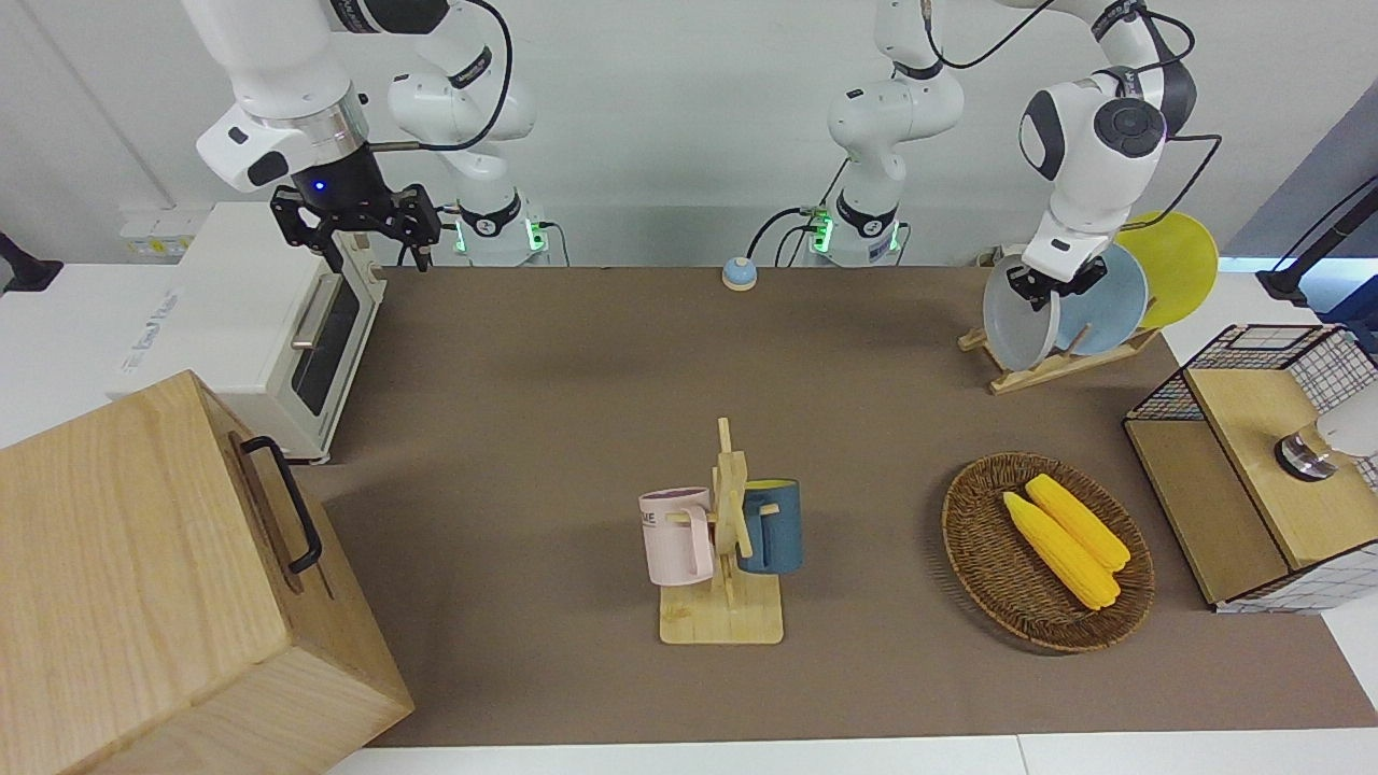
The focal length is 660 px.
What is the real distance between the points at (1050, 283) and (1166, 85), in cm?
26.7
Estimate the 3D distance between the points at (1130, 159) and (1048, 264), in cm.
15.0
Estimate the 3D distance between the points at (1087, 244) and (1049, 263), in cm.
4.7
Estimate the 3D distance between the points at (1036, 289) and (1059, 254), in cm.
16.8
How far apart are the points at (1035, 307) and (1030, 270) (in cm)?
10.0
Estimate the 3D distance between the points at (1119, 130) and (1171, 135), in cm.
14.1
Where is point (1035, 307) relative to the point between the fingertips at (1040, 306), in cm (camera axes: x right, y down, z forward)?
-1.3, 0.3, -1.0
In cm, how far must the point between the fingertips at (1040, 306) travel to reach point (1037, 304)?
2.3
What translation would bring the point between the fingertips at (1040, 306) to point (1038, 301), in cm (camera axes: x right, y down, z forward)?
-1.6, -0.4, -2.3
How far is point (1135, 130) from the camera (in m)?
0.695
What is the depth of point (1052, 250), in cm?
81.9
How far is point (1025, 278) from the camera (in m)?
0.939
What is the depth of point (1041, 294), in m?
0.965
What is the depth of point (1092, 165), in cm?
72.2
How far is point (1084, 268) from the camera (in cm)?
87.2
